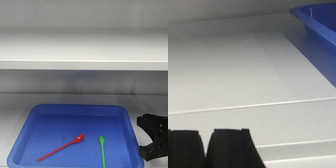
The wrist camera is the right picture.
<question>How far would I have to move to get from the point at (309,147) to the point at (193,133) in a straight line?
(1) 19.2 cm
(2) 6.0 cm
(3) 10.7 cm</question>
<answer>(3) 10.7 cm</answer>
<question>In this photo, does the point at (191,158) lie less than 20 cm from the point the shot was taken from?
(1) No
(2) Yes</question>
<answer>(2) Yes</answer>
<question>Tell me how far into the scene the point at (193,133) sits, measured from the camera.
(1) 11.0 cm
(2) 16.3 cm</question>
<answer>(1) 11.0 cm</answer>
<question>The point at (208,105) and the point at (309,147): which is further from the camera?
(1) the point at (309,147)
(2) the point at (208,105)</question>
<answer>(2) the point at (208,105)</answer>
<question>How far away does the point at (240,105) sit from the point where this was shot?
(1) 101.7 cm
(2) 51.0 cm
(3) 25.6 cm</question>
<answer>(3) 25.6 cm</answer>
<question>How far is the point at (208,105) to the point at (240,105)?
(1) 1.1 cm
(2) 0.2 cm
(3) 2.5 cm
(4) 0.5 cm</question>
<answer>(3) 2.5 cm</answer>
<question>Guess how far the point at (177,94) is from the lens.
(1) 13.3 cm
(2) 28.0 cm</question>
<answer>(2) 28.0 cm</answer>
